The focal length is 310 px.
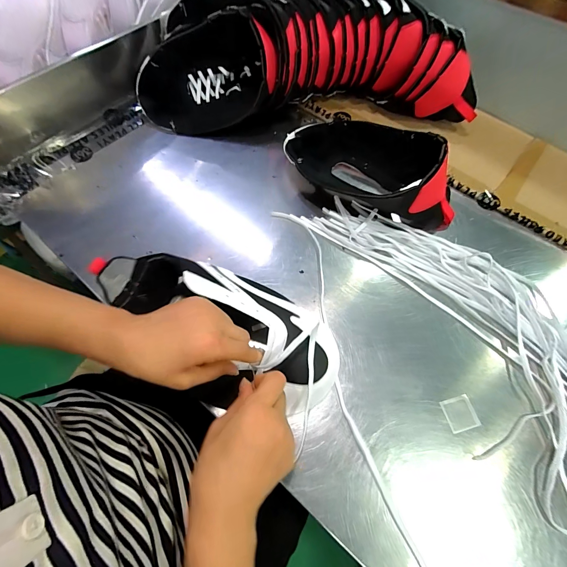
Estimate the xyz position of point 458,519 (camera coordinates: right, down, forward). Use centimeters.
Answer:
(17.4, 23.5, 30.8)

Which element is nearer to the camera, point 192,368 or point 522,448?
point 192,368

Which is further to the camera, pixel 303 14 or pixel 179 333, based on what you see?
pixel 303 14

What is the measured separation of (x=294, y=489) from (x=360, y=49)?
0.632m

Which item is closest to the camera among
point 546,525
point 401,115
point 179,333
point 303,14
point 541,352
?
point 179,333

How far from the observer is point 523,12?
542 mm

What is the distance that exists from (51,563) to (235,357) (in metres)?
0.169

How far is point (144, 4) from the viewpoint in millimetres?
566

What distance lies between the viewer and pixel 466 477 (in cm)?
32.7

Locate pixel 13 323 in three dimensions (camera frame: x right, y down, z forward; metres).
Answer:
(-0.223, 0.033, 0.256)

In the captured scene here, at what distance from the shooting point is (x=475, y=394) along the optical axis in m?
0.362

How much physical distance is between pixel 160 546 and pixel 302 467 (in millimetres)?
141

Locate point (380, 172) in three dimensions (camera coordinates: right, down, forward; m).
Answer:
(0.160, -0.182, 0.508)

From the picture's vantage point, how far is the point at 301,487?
0.316 m

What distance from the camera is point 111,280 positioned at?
0.328m

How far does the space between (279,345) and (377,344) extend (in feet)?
0.440

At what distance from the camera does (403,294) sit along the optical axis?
42.1 cm

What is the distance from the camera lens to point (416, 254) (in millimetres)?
442

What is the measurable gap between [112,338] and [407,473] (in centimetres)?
31.8

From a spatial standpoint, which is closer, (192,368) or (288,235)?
(192,368)

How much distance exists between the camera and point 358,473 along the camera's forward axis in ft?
1.056

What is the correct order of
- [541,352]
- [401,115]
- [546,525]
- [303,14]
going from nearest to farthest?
[546,525] → [541,352] → [303,14] → [401,115]

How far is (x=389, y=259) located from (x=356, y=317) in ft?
0.340
